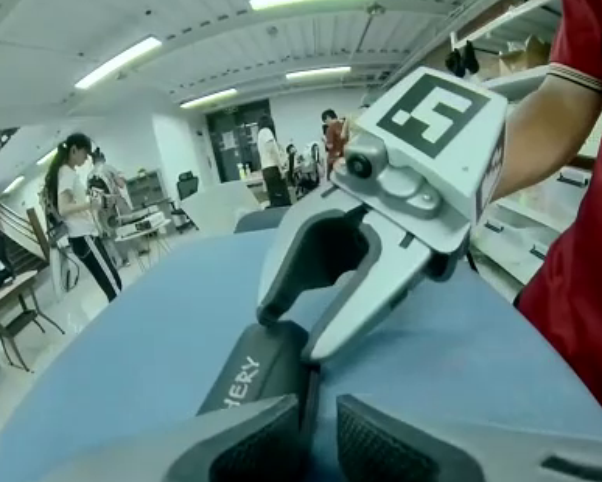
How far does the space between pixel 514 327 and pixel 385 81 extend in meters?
6.536

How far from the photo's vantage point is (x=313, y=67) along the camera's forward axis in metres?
4.242

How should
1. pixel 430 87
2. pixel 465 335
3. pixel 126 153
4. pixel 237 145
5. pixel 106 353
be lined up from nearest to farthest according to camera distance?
pixel 430 87
pixel 465 335
pixel 106 353
pixel 126 153
pixel 237 145

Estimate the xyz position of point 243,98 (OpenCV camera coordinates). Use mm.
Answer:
(-1433, -3564, 5523)

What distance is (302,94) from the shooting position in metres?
5.488

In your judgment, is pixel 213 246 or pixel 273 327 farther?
pixel 213 246

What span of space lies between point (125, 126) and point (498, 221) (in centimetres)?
583.9

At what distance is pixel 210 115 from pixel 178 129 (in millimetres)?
1192

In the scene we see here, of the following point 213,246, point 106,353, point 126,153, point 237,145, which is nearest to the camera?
point 106,353

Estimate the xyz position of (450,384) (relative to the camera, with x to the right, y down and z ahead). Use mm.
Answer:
(121, 113, 145)

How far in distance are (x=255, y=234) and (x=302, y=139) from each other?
5807mm

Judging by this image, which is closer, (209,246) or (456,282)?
(456,282)

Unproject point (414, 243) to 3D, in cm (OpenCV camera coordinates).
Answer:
(6.9, 0.0, 13.4)

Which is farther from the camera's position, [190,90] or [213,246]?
[190,90]

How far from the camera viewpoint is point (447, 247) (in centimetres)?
12.3

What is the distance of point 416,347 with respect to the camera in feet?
0.623

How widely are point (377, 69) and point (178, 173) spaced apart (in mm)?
4896

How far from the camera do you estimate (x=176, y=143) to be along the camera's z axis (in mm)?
4792

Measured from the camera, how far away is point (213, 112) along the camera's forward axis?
18.640 ft

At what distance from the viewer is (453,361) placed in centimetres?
16.5

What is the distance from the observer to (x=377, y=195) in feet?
0.503

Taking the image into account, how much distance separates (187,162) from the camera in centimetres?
514.9

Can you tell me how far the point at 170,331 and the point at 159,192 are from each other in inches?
202.30
